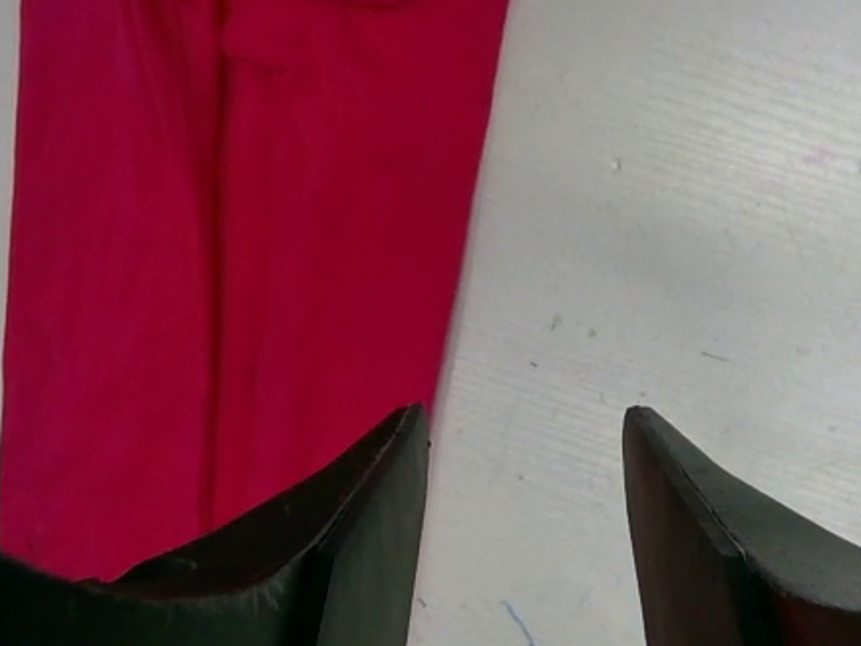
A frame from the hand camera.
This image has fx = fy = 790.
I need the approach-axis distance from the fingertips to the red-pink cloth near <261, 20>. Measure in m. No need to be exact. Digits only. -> 0.21
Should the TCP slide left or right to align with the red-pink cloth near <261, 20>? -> left
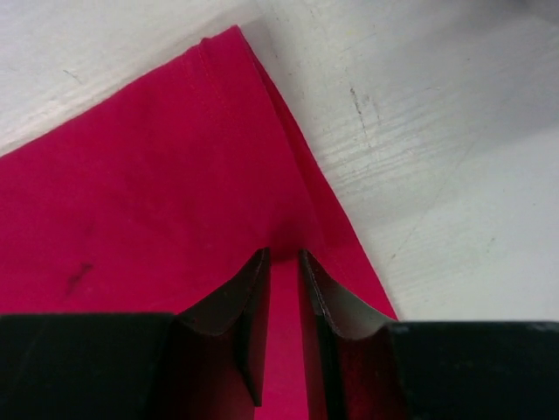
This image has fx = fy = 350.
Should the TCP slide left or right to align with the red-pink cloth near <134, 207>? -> left
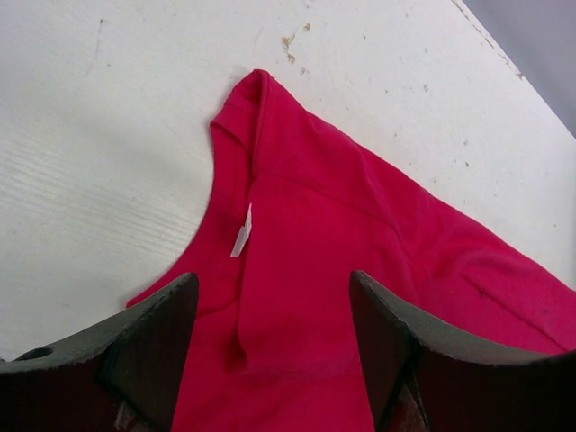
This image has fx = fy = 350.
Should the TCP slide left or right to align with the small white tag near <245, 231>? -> left
